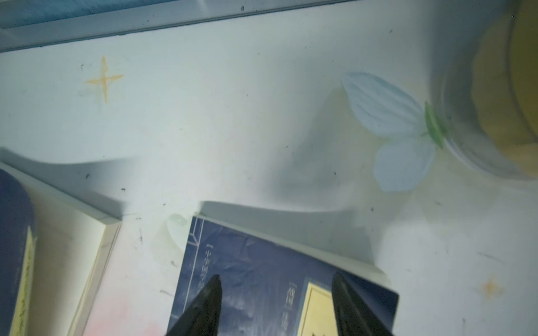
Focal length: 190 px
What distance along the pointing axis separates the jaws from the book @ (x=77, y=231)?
4.1 centimeters
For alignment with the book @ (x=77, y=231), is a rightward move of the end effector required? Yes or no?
no
